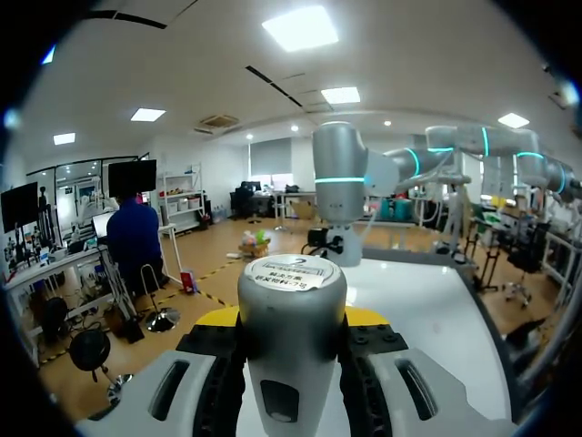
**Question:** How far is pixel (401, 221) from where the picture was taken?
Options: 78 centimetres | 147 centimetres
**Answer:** 147 centimetres

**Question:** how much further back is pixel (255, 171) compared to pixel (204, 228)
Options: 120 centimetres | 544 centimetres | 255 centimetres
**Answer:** 120 centimetres

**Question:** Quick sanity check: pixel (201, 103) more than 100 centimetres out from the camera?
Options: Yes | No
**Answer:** Yes

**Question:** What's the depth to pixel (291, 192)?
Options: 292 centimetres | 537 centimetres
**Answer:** 537 centimetres

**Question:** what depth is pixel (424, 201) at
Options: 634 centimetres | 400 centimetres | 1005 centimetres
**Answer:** 400 centimetres

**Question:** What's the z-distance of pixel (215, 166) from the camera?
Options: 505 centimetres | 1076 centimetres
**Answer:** 505 centimetres

